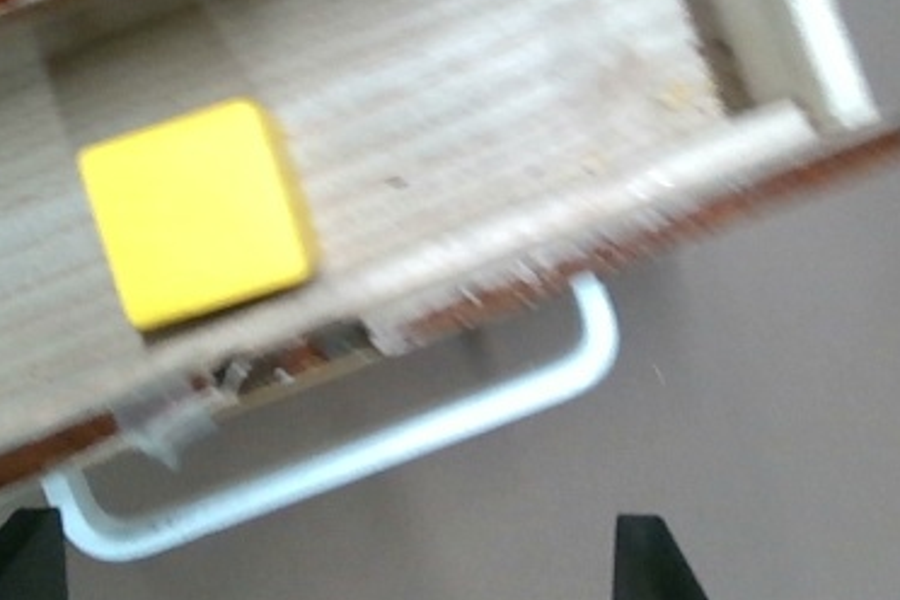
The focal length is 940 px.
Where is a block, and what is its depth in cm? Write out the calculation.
Position in the image: (192, 211)
Endpoints: (171, 120), (232, 309)
Apparent size = sqrt((232 - 171)^2 + (309 - 120)^2) = 199 px
Physical size ≈ 5.1 cm
Distance = focal length * physical size / apparent size = 940 * 5.1 / 199 = 24.1 cm
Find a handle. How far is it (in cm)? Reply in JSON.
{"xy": [378, 448], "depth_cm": 25.7}
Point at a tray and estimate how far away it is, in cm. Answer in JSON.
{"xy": [480, 73], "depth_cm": 28.7}
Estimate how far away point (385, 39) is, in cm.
28.7
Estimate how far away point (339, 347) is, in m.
0.234
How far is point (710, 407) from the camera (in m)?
0.411
